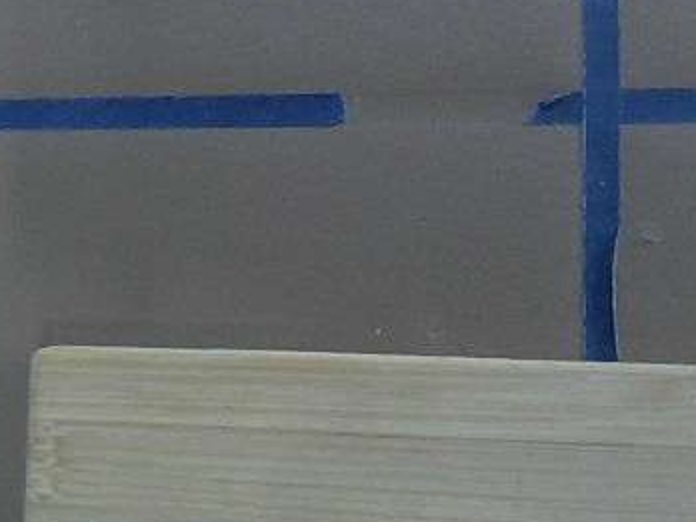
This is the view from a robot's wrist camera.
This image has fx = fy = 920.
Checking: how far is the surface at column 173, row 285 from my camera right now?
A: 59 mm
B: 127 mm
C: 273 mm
C: 273 mm
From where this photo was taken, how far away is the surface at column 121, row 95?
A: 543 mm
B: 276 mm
B: 276 mm
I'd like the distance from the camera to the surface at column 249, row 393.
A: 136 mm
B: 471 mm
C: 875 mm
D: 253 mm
D: 253 mm
